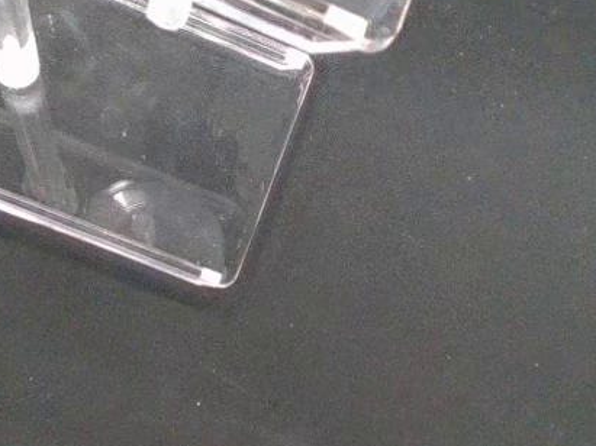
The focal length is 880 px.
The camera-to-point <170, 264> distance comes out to 309 millimeters.
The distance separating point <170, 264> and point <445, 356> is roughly 105 millimeters.
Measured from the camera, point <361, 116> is 339 millimeters away.
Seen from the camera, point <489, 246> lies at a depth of 336 millimeters.
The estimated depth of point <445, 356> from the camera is 322 millimeters.
